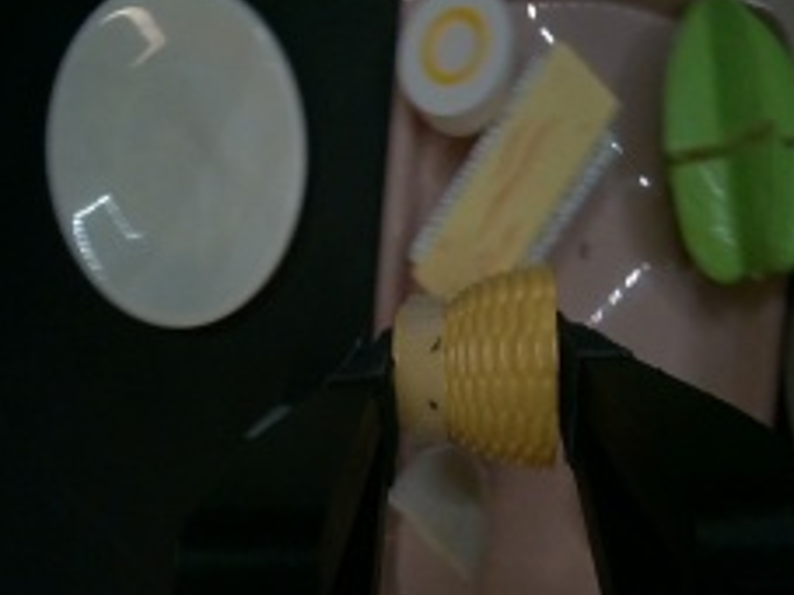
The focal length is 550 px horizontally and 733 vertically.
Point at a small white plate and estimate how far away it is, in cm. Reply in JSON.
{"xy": [180, 141], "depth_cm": 22.6}
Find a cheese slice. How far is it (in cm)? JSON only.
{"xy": [515, 176], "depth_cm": 19.3}
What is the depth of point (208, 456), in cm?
23.5
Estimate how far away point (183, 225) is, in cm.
22.7
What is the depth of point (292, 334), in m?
0.23
